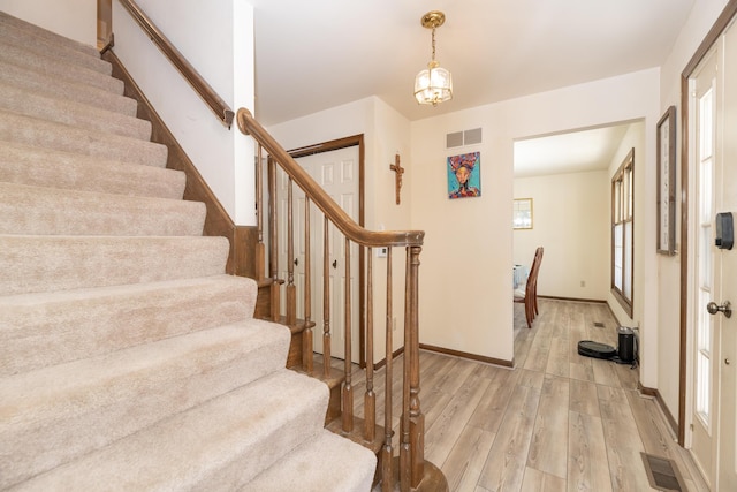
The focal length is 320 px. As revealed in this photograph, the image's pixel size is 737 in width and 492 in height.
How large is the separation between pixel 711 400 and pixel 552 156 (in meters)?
4.15

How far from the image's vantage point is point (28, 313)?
0.95 metres

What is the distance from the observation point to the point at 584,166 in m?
5.57

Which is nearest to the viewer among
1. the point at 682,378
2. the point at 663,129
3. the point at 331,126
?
the point at 682,378

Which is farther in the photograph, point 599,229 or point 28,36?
point 599,229

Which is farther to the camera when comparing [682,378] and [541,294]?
[541,294]

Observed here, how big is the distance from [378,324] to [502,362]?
1216 millimetres

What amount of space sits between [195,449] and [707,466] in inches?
91.1

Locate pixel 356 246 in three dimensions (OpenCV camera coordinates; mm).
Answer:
(-113, 0, 2984)

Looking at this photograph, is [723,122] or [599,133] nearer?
[723,122]

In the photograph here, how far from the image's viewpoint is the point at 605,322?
4586mm

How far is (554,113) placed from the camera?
277 centimetres

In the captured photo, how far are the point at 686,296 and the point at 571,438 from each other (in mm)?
1061

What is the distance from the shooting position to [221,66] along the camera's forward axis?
1753mm

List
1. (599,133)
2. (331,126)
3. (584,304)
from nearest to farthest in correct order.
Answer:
(331,126) → (599,133) → (584,304)

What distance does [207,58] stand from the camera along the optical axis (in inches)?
71.4

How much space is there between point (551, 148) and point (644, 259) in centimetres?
246

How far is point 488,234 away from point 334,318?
1.74 metres

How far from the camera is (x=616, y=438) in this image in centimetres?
192

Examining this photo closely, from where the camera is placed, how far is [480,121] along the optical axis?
3109mm

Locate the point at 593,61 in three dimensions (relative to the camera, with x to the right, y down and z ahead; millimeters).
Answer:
(1643, -1345, 2330)

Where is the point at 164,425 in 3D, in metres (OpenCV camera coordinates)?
(-0.65, 0.57, 1.01)

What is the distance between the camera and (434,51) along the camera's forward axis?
2.11m
